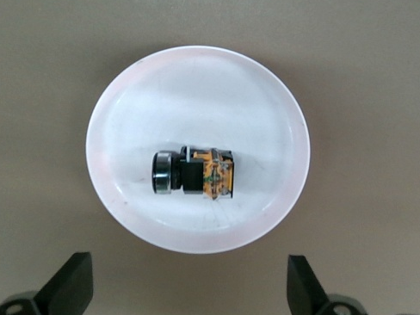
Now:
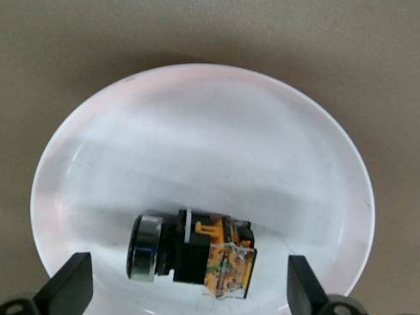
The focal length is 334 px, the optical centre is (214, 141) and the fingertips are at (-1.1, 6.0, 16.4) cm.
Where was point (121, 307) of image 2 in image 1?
[152, 223]
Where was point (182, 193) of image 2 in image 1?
[182, 136]
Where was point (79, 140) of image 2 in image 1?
[111, 108]
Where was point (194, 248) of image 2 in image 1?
[193, 165]
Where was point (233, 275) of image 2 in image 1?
[221, 182]
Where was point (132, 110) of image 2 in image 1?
[144, 83]
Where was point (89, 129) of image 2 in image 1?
[117, 100]
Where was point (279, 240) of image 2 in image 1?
[252, 161]
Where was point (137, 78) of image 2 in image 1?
[144, 61]
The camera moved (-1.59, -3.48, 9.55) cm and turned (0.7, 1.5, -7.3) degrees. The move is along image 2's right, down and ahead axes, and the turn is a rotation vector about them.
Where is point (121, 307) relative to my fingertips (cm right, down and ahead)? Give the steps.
Same point in image 1: (152, 223)
Lens distortion: small
With the camera's turn undone = (152, 223) rotated by (-0.7, -1.5, 7.3) degrees = (132, 219)
Disparity in y = 219 - 307 = -88 px
Pixels from centre = 219 - 141 = 78 px
Depth = (focal length × move down - pixels from centre × move ahead) / disparity = (334 × (-3.48) - 78 × 9.55) / (-88) = (-1162.32 - 744.9) / (-88) = -1907.22 / (-88) = 21.7 cm
Right of the camera = (x - centre x) × depth / focal length = (121 - 214) × 21.7 / 334 = -6.0 cm
Down from the camera = (y - centre y) × depth / focal length = (307 - 141) × 21.7 / 334 = 10.8 cm
From the fingertips = (right, down, depth) - fingertips = (-6.0, 10.8, 21.7) - (-1.1, 6.0, 16.4) = (-4.9, 4.8, 5.3) cm
Would the fingertips close on that exact spot? no
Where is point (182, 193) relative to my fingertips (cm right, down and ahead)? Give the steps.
Same point in image 1: (182, 136)
Lens distortion: small
With the camera's turn undone = (182, 136) rotated by (-0.7, -1.5, 7.3) degrees = (174, 135)
Disparity in y = 135 - 193 = -58 px
Pixels from centre = 135 - 141 = -6 px
Depth = (focal length × move down - pixels from centre × move ahead) / disparity = (334 × (-3.48) - (-6) × 9.55) / (-58) = (-1162.32 - (-57.3)) / (-58) = -1105.02 / (-58) = 19.1 cm
Right of the camera = (x - centre x) × depth / focal length = (182 - 214) × 19.1 / 334 = -1.8 cm
Down from the camera = (y - centre y) × depth / focal length = (193 - 141) × 19.1 / 334 = 3.0 cm
From the fingertips = (right, down, depth) - fingertips = (-1.8, 3.0, 19.1) - (-1.1, 6.0, 16.4) = (-0.7, -3.0, 2.7) cm
Would the fingertips close on that exact spot? no
